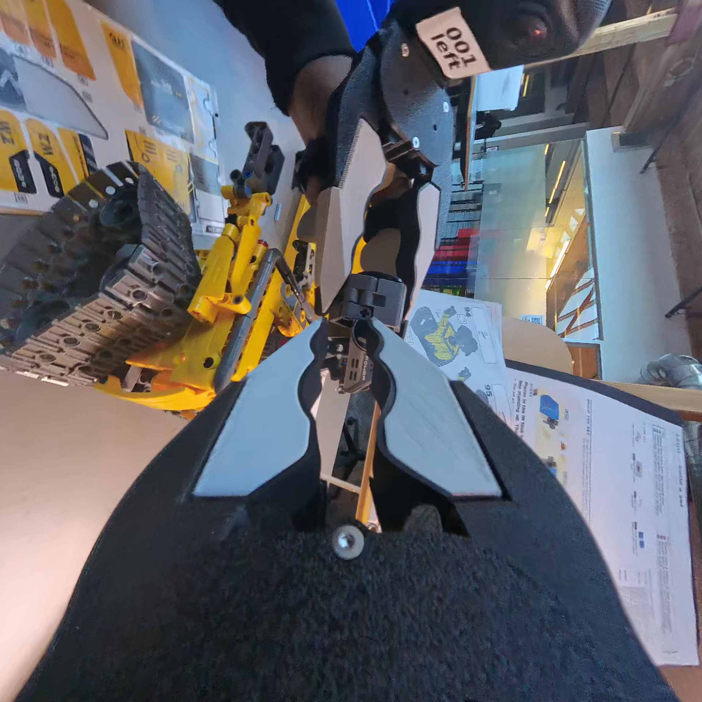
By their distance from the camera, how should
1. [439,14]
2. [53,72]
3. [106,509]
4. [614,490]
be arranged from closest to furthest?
[439,14] < [53,72] < [106,509] < [614,490]

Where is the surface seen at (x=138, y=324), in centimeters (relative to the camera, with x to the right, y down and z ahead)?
(-10.2, -1.3, 14.2)

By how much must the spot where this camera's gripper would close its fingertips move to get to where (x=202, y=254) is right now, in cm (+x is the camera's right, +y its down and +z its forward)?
(-9.3, -4.6, 3.1)

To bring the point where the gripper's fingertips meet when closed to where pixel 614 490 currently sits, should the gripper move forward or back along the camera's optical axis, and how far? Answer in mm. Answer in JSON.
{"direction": "forward", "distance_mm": 191}

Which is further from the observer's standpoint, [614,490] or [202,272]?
[614,490]

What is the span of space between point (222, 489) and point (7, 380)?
189 millimetres

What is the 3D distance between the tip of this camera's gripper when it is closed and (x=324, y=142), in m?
0.100

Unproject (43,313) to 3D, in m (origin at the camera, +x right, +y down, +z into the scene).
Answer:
(-0.149, -0.018, 0.143)

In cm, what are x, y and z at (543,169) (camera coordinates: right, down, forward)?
(319.1, -300.9, 487.3)

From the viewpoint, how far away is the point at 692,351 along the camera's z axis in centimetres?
325.6

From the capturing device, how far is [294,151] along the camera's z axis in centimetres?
38.9

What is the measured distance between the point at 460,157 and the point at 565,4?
353.8 cm

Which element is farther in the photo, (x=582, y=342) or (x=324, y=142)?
(x=582, y=342)

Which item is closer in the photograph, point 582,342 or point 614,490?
point 614,490

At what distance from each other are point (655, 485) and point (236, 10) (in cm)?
62.8

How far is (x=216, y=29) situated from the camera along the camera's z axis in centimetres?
26.5

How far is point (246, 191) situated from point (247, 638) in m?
0.182

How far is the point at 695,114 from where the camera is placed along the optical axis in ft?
12.098

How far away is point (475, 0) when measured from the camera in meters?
0.131

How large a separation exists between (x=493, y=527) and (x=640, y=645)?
0.023 m

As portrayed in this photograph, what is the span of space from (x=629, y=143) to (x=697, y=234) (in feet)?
6.130

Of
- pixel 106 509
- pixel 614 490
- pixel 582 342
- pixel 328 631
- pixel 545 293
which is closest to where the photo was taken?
pixel 328 631

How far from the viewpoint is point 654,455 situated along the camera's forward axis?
14.98 inches

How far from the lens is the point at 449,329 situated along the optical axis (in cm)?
32.8

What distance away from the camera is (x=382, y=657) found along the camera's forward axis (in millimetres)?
40

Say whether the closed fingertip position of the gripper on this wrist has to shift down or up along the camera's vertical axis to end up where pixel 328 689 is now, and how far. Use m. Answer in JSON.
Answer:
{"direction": "down", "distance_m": 0.057}

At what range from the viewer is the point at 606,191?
4.196 meters
